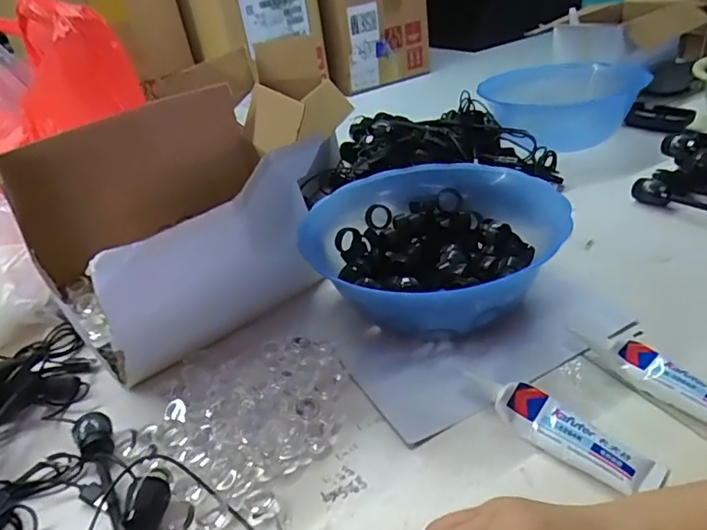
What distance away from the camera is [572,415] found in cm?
36.1

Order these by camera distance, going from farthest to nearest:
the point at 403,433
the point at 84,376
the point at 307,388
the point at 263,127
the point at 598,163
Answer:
the point at 598,163, the point at 263,127, the point at 84,376, the point at 307,388, the point at 403,433

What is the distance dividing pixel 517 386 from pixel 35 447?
1.302 ft

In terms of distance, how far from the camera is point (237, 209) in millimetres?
375

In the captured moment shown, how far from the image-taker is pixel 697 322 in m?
0.447

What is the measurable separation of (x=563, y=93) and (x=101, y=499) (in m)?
0.911

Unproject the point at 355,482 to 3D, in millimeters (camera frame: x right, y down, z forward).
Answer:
(2, 150, 358)

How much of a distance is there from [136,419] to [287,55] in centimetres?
55.2

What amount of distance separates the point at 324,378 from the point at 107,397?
20.3 centimetres

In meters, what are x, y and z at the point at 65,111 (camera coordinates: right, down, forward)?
(-0.286, -0.153, 0.515)

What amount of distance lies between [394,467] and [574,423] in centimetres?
12.8

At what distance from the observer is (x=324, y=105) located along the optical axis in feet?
2.537

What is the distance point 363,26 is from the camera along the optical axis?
3.850ft

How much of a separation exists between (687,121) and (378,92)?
65.8 cm

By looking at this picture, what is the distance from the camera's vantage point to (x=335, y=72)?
1.260 metres

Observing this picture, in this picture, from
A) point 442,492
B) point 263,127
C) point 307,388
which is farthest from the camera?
point 263,127

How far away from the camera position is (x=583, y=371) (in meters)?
0.414

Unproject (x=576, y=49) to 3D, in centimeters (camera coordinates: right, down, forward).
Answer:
(40.6, -39.2, 94.4)

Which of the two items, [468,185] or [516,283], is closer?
[516,283]

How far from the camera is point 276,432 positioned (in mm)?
388

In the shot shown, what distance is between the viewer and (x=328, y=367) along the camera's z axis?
1.475 ft

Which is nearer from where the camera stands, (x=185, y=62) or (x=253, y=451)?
(x=253, y=451)

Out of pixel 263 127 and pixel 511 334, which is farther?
pixel 263 127
